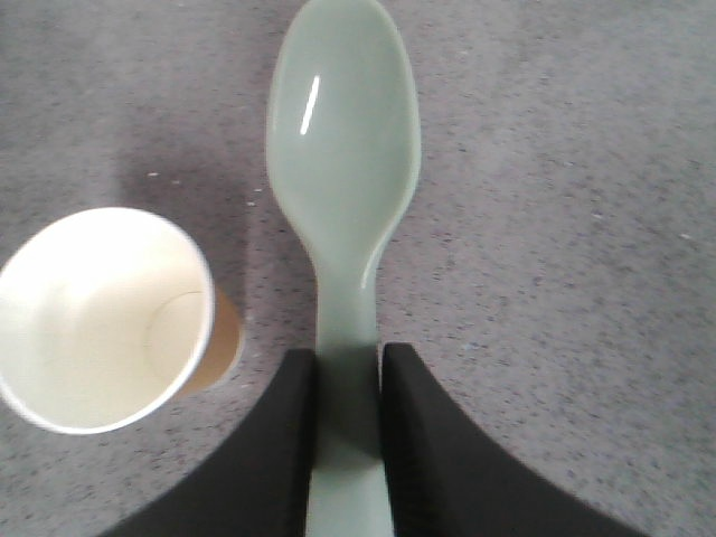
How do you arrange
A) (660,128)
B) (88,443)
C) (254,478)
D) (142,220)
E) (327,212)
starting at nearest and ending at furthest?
(254,478) → (327,212) → (142,220) → (88,443) → (660,128)

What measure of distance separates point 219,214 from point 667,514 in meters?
0.32

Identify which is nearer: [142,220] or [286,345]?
[142,220]

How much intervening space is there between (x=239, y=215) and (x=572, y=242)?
0.708 feet

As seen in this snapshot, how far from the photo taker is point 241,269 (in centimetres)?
35.8

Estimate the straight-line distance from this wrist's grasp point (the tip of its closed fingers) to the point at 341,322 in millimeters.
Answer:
13

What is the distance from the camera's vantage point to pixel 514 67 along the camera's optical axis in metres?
0.39

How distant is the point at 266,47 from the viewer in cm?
40.2

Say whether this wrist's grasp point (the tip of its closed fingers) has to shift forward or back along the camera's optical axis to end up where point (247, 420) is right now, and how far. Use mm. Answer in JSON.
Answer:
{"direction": "back", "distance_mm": 35}

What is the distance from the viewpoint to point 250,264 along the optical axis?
35.9 centimetres

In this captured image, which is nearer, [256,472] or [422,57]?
[256,472]

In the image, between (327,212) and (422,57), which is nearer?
(327,212)

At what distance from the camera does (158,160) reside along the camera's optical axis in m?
0.38

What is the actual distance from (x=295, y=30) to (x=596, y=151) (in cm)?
28.5

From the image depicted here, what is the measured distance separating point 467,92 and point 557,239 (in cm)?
11.9

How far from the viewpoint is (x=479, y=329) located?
0.34m

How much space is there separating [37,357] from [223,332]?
0.08 m

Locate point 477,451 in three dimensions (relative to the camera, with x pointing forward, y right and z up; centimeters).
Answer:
(7.7, 1.8, -2.9)

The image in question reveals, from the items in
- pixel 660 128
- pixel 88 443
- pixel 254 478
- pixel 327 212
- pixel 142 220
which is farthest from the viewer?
pixel 660 128

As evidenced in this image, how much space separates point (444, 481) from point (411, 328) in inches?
10.84

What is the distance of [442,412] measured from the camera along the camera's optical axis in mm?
88

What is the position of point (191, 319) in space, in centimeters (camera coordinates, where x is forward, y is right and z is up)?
(34.6, -9.7, -4.7)

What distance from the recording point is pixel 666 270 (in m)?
0.34

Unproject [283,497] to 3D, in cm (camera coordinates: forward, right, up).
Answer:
(6.6, -0.7, -3.0)

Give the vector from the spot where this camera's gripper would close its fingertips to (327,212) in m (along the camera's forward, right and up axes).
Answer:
(0.018, -0.005, 0.038)

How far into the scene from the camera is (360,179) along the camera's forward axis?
0.461 feet

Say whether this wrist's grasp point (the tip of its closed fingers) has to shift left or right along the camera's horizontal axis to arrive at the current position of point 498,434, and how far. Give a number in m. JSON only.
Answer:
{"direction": "right", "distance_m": 0.088}
